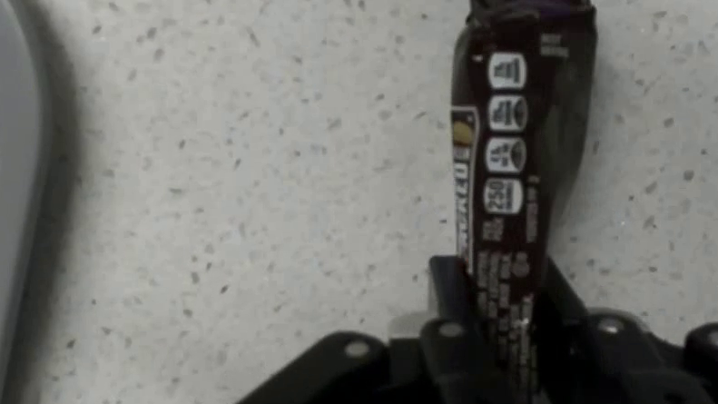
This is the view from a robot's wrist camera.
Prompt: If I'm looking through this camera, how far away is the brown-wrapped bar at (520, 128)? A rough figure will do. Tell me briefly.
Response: Relative to the camera, the brown-wrapped bar at (520, 128) sits at a depth of 13 centimetres.

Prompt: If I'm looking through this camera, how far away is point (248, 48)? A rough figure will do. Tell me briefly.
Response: Relative to the camera, point (248, 48) sits at a depth of 17 centimetres.

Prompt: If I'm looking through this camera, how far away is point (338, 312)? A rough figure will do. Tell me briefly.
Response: Relative to the camera, point (338, 312) sits at a depth of 18 centimetres.

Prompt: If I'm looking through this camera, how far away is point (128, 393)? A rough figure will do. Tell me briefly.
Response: Relative to the camera, point (128, 393) sits at a depth of 18 centimetres.

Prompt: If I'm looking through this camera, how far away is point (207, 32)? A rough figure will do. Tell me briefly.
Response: Relative to the camera, point (207, 32) sits at a depth of 17 centimetres.

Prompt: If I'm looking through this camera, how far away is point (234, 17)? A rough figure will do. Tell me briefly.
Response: Relative to the camera, point (234, 17) sits at a depth of 17 centimetres.

